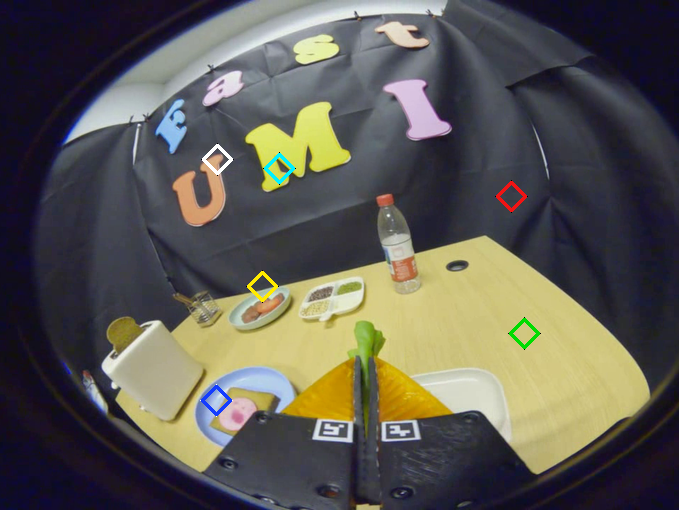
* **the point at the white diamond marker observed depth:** 80.1 cm
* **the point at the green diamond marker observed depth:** 22.8 cm
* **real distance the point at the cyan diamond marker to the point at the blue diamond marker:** 83.5 cm
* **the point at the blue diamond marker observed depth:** 26.9 cm
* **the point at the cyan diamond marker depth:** 78.5 cm
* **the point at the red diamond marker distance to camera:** 65.6 cm
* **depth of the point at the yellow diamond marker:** 94.6 cm
